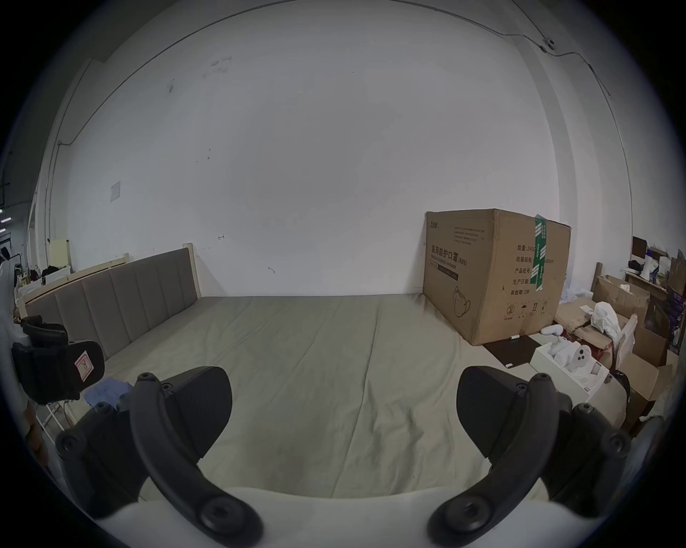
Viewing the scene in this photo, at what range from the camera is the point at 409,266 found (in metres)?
1.176

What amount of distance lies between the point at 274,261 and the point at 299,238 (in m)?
0.207

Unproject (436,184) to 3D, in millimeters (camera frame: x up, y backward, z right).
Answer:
(533, -1040, 554)

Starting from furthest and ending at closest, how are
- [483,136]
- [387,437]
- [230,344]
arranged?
[483,136] > [230,344] > [387,437]

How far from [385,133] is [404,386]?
1217mm

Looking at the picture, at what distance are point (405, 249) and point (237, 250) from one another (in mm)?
1029

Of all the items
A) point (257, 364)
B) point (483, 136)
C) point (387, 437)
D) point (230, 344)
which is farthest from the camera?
point (483, 136)

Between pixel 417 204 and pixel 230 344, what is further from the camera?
pixel 417 204

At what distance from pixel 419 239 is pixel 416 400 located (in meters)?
0.922

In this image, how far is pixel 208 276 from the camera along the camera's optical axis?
3.892ft

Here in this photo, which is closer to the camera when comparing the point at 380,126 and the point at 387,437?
the point at 387,437

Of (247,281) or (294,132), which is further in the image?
(247,281)

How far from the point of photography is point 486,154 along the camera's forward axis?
0.952 m

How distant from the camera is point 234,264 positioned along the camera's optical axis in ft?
3.841

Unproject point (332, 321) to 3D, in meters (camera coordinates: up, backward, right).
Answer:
(-0.208, -0.871, -0.047)

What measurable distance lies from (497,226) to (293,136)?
1.118 metres

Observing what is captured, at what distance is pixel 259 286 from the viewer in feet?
3.958

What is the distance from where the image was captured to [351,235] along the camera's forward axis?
3.715ft

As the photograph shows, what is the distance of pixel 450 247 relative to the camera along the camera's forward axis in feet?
2.769

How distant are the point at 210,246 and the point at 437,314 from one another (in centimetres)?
139.2

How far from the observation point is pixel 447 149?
0.972m

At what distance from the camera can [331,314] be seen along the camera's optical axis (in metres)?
0.944

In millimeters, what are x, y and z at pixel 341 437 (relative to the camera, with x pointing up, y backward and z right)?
(-347, -341, -3)
